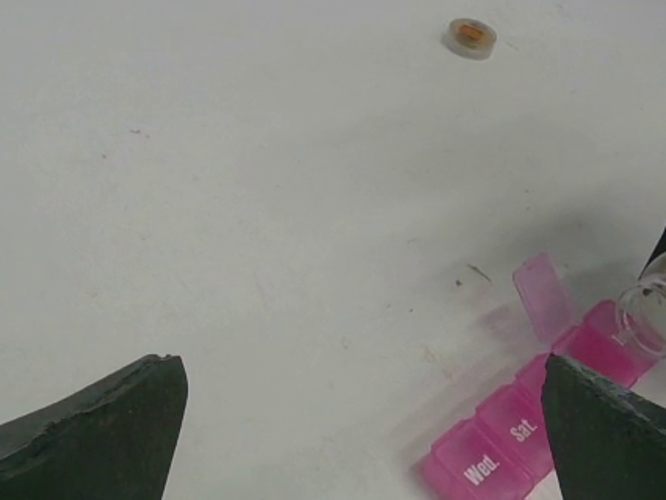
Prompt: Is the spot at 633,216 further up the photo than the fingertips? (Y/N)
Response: Y

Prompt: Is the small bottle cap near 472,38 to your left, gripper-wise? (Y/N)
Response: N

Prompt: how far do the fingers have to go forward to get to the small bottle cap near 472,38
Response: Approx. 384 mm

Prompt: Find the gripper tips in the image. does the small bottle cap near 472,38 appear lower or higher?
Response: Higher

